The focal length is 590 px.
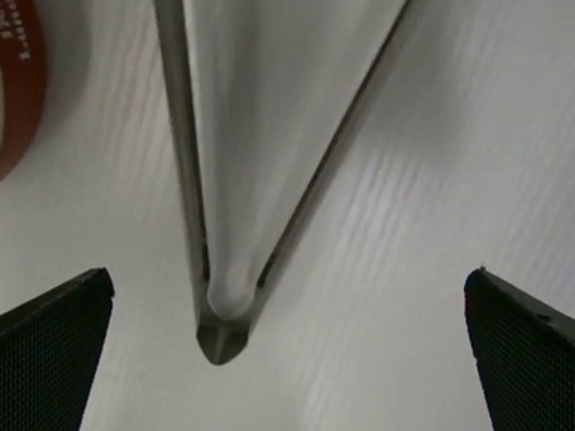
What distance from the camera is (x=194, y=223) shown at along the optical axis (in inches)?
8.38

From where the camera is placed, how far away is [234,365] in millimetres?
246

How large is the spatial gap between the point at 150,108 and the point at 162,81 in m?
0.011

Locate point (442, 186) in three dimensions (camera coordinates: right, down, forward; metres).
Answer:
(0.054, -0.010, 0.205)

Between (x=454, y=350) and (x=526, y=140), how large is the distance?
90mm

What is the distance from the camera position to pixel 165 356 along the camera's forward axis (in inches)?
9.69

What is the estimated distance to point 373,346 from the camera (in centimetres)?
23.7

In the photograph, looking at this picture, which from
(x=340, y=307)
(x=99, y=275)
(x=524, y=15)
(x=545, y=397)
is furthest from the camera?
(x=340, y=307)

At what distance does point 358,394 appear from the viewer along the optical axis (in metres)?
0.249

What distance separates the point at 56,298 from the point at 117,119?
100 millimetres

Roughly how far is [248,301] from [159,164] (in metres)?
0.064

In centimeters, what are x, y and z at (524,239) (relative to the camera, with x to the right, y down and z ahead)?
(8.6, 0.9, 21.2)

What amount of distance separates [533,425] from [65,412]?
0.297 feet

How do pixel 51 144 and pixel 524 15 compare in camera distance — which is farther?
pixel 51 144

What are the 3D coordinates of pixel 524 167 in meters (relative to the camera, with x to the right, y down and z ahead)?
(0.082, -0.017, 0.200)

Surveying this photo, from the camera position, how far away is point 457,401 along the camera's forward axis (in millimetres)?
248

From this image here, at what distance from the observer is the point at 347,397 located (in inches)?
9.85

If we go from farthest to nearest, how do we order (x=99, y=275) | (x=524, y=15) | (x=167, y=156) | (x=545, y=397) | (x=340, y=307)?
(x=340, y=307) > (x=167, y=156) > (x=524, y=15) > (x=99, y=275) > (x=545, y=397)

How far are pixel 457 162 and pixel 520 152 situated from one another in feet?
0.070

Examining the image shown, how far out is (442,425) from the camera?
10.01 inches

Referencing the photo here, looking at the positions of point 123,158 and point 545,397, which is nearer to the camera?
point 545,397

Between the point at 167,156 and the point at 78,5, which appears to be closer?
the point at 78,5

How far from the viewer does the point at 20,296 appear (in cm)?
23.7
